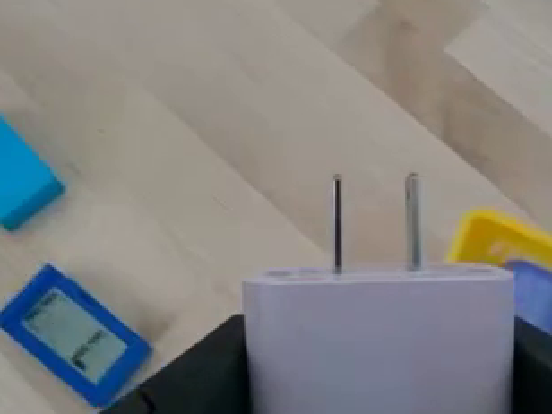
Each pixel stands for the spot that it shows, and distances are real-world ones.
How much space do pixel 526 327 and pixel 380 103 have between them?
245mm

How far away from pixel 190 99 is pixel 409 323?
263 millimetres

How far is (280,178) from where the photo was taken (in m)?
0.31

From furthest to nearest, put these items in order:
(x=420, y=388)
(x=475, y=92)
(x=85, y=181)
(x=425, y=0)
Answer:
1. (x=425, y=0)
2. (x=475, y=92)
3. (x=85, y=181)
4. (x=420, y=388)

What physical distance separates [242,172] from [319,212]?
0.04 m

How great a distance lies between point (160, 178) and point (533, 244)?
7.24 inches

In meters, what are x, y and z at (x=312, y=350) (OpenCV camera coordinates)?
(0.005, 0.021, 0.083)

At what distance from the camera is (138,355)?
0.26 meters

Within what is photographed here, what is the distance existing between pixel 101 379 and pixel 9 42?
19.7 centimetres

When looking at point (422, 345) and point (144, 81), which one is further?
point (144, 81)

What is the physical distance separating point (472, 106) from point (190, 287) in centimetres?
18.4

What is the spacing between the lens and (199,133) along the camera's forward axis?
0.32m

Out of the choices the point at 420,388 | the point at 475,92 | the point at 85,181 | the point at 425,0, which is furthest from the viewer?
the point at 425,0

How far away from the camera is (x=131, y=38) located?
1.113 feet

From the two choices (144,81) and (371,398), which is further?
(144,81)

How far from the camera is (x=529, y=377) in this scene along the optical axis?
8.1 centimetres

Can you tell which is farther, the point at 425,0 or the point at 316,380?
the point at 425,0

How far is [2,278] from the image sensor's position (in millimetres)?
286

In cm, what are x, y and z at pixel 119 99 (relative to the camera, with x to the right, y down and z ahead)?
(-8.3, -5.7, 32.4)

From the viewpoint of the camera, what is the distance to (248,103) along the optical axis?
0.32 metres

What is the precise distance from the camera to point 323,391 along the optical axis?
0.08m

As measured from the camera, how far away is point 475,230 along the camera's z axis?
24.1 centimetres

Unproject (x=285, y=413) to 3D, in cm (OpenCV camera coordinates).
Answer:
(0.2, 3.0, 8.4)
